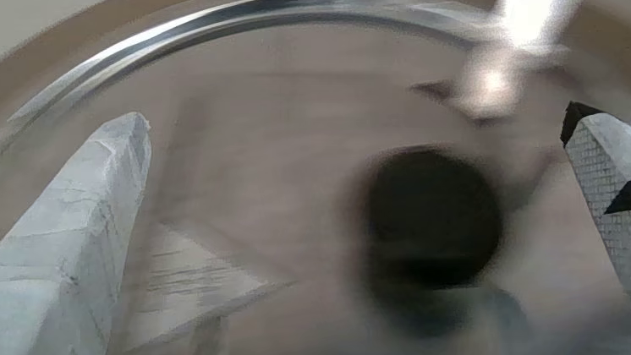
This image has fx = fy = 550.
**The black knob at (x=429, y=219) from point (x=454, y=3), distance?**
Roughly 11.7 centimeters

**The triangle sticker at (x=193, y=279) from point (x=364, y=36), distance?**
Roughly 11.8 centimeters

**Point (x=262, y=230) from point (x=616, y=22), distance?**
Roughly 16.3 centimeters

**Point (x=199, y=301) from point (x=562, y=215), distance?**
Roughly 10.8 centimeters

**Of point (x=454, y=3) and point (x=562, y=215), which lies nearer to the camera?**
Point (x=562, y=215)

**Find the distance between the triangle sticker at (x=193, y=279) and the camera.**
Roughly 15.7 centimeters

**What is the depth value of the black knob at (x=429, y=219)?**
Roughly 13.7 centimeters

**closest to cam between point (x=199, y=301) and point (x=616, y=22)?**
Point (x=199, y=301)

